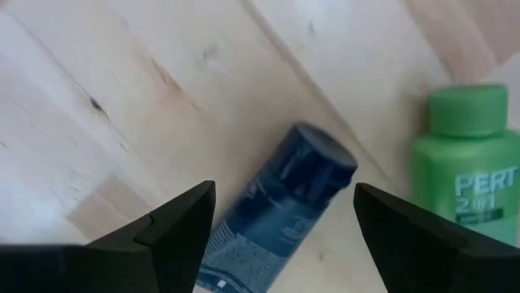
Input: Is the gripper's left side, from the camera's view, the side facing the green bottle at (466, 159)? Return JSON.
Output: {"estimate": "no"}
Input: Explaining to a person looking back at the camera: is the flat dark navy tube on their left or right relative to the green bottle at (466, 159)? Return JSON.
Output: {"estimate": "right"}
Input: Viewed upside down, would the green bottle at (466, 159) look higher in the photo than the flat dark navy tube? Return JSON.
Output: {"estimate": "no"}
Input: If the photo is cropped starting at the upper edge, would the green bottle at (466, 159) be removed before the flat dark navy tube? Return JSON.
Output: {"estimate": "yes"}
